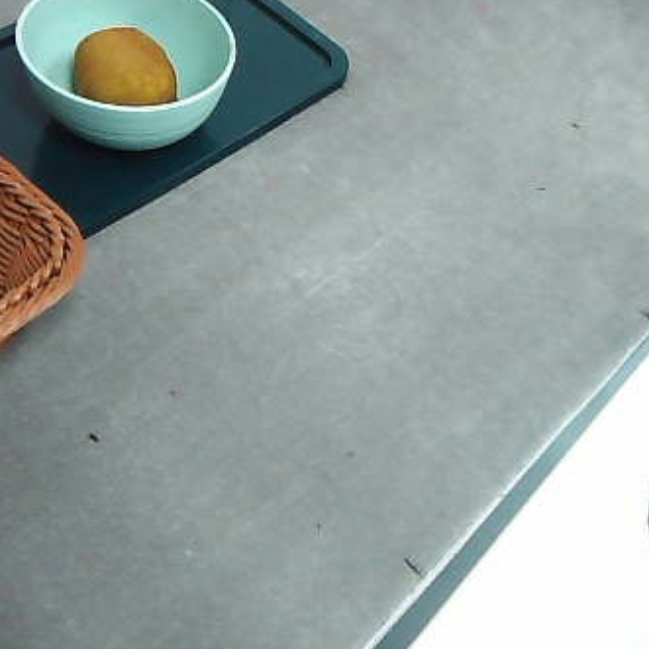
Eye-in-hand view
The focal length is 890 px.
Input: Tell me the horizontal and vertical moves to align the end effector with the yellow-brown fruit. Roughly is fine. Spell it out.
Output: Left by eleven centimetres, up by one centimetre.
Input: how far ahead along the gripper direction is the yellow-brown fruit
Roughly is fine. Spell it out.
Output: Forty-one centimetres.
